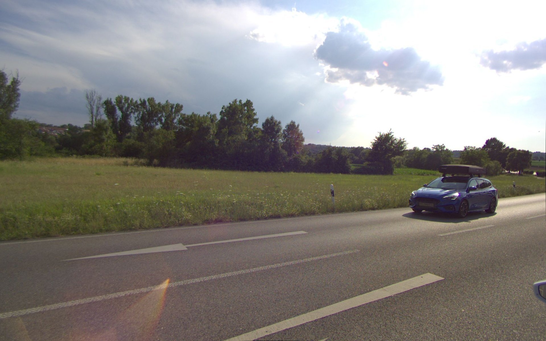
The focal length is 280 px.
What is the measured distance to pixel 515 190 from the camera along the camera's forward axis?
22660 mm

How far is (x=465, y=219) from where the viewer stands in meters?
9.13

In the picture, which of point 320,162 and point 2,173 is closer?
point 2,173

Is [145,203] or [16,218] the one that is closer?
[16,218]

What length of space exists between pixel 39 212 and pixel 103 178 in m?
6.16

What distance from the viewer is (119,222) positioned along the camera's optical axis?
282 inches

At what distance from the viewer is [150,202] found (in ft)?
28.2

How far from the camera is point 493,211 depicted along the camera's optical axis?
37.3 feet

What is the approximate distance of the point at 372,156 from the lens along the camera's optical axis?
60.2 m

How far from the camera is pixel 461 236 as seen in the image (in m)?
6.60

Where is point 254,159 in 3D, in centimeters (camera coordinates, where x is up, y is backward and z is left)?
(209, -4767, 352)

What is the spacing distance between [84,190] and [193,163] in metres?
34.6

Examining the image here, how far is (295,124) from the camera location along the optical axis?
5578 cm

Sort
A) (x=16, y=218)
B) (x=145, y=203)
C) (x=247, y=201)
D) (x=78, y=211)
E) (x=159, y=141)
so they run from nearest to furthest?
(x=16, y=218) < (x=78, y=211) < (x=145, y=203) < (x=247, y=201) < (x=159, y=141)

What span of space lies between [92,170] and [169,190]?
7.39 metres

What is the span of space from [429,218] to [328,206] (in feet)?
11.1

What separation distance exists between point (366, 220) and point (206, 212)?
4835mm

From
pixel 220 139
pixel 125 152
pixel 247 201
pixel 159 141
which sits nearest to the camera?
pixel 247 201

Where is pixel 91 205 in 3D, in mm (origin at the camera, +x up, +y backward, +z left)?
(-891, -7849, 5138)

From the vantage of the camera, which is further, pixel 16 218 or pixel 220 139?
pixel 220 139

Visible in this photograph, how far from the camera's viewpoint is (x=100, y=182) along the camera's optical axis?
38.6 ft

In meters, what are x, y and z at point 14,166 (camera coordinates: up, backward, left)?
(0.34, -15.05, 14.00)

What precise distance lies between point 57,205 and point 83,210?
0.68 m
